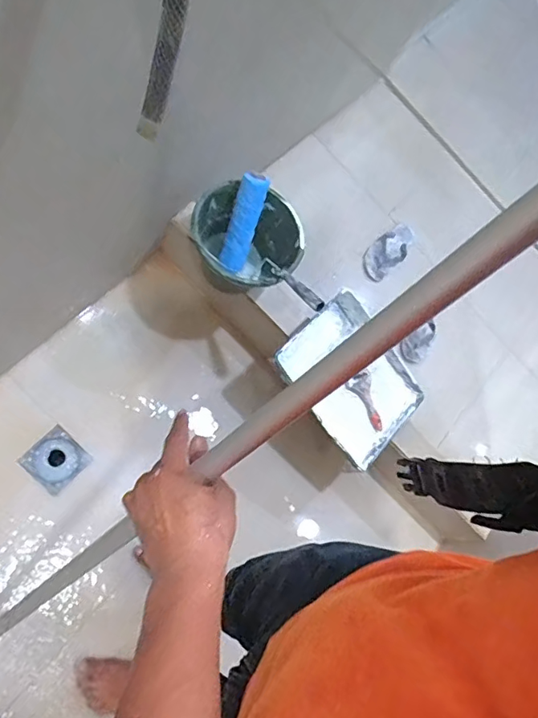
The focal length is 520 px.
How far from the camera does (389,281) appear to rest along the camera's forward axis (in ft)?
5.220

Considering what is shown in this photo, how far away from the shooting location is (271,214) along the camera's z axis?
119.4 centimetres

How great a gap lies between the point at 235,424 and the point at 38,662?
0.653 metres

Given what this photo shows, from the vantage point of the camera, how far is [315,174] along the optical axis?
5.430 ft

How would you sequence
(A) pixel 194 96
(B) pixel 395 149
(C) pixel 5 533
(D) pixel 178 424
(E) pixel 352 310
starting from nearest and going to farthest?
1. (D) pixel 178 424
2. (C) pixel 5 533
3. (E) pixel 352 310
4. (A) pixel 194 96
5. (B) pixel 395 149

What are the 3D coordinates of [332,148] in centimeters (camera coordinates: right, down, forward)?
(19.6, -65.6, 161.7)

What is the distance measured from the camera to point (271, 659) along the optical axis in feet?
1.369

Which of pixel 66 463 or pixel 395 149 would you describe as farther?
pixel 395 149

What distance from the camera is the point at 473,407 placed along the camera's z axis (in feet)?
5.611

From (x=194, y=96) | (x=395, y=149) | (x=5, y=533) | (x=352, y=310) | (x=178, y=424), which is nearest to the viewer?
(x=178, y=424)

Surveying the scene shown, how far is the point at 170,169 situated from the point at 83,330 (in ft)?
2.068

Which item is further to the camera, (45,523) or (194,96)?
(194,96)

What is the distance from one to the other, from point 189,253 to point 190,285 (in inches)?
3.46

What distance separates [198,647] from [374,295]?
1311 mm

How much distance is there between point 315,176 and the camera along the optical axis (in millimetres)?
1654

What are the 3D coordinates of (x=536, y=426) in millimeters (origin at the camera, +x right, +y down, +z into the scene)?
(890, 223, 1726)

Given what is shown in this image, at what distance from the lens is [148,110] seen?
0.488m

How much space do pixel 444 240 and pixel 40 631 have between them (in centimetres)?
154.4

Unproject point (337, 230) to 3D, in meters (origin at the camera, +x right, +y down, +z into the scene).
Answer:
(0.222, -0.417, 1.681)

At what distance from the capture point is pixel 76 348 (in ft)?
4.031

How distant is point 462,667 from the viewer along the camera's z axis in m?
0.258

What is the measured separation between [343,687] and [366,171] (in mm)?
1577

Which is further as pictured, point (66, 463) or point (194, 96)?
point (194, 96)
